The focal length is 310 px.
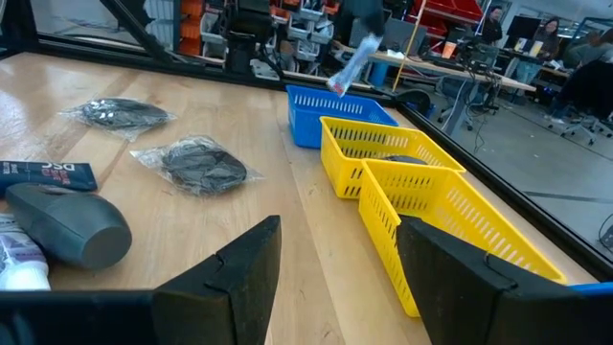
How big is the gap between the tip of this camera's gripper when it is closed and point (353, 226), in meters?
0.235

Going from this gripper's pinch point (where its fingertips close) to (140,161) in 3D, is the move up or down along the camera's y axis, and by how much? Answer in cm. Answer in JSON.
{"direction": "up", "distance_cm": 3.4}

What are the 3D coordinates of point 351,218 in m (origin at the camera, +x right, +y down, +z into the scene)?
(0.048, 0.049, 0.349)

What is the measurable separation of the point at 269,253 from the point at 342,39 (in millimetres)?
2230

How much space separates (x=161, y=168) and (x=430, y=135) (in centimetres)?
53.1

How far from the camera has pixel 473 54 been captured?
2.798 meters

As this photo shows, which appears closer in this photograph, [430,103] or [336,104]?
[336,104]

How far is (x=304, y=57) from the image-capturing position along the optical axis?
6.812 feet

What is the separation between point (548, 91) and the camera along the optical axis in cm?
403.5

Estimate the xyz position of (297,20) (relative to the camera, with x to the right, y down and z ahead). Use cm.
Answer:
(-6.8, -98.4, 197.3)

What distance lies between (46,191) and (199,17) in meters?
2.279

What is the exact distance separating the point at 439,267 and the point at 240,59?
2.092ft

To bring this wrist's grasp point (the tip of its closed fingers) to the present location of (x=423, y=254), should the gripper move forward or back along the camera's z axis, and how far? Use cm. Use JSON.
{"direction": "back", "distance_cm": 2.3}

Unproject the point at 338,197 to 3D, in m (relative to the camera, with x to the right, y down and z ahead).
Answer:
(0.037, 0.028, 0.381)

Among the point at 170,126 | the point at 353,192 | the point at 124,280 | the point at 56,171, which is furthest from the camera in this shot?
the point at 170,126

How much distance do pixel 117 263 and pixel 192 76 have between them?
507 mm

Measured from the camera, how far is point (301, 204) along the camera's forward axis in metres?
0.353

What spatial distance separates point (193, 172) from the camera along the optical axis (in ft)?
1.119

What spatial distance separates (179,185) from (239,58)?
392 mm

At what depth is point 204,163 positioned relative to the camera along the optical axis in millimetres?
355

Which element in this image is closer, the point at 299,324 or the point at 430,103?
the point at 299,324

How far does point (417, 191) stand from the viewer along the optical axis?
366 millimetres

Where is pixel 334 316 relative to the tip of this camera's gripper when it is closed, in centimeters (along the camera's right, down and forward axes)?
(1.0, 9.0, 12.8)

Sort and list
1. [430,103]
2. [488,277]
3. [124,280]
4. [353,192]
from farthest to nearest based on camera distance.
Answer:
1. [430,103]
2. [353,192]
3. [124,280]
4. [488,277]

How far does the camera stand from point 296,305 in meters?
0.238

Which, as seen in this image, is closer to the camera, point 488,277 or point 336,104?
point 488,277

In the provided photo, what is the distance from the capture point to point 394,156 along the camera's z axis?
1.412 ft
